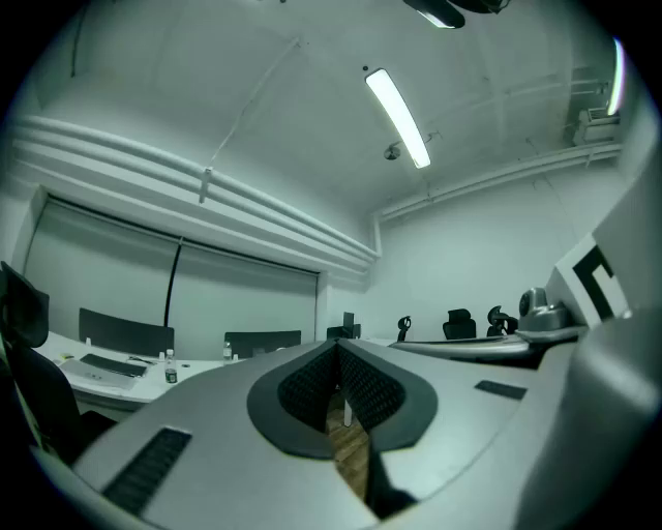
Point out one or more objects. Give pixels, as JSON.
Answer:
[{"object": "keyboard", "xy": [109, 364]}]

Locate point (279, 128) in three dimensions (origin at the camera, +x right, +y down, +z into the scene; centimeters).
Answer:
(-65.8, -169.0, 154.3)

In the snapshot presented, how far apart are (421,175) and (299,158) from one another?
1.895 metres

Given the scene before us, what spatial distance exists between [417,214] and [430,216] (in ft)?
0.821

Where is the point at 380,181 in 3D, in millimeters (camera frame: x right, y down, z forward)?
(772, -1332, 2308)

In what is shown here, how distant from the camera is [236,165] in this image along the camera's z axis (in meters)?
1.390

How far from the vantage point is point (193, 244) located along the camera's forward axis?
3.968 feet

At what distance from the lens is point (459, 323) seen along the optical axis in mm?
1567

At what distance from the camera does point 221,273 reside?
4.576 feet

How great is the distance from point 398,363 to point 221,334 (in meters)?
1.748

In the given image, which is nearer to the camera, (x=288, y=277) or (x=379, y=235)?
(x=288, y=277)

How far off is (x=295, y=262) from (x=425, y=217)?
2.270 meters

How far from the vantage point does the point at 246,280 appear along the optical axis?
1.573 meters

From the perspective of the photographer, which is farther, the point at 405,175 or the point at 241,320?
the point at 405,175

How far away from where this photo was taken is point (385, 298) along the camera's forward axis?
2.572m

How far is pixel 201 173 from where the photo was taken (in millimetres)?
752

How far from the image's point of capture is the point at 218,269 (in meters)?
1.378

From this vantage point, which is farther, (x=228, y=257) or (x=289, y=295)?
(x=289, y=295)
